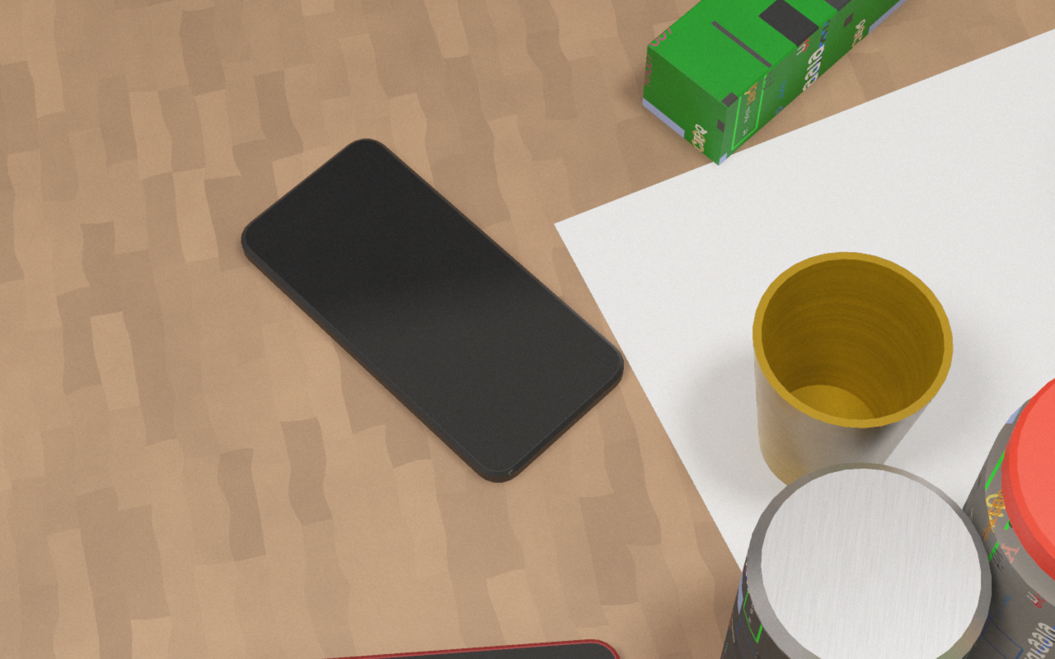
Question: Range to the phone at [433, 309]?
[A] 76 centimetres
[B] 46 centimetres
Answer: [A]

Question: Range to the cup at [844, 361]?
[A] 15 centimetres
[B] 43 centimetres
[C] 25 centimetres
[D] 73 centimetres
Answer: [D]

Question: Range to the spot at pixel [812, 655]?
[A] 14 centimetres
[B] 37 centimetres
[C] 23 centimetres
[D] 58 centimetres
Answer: [D]

